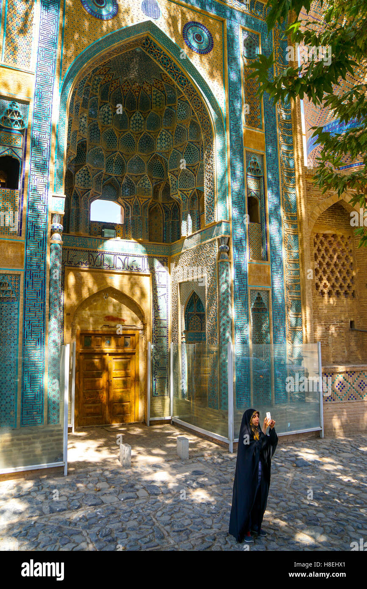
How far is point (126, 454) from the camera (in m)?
6.682
